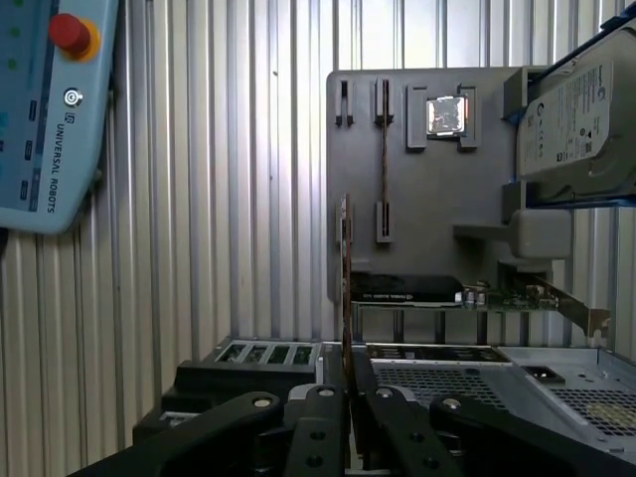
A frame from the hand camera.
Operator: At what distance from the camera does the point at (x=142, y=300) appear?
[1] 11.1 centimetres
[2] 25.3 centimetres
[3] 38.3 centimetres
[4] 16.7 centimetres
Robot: [3] 38.3 centimetres
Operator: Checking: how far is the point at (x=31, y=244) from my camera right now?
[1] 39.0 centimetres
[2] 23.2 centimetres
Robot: [1] 39.0 centimetres
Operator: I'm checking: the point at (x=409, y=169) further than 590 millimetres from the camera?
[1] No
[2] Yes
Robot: [1] No
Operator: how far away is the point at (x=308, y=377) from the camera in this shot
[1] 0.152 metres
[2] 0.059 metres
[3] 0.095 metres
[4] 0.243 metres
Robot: [4] 0.243 metres
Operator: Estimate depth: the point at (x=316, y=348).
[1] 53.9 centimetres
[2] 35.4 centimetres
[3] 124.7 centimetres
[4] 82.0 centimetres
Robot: [2] 35.4 centimetres
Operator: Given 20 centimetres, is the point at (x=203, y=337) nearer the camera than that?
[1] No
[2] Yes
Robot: [1] No
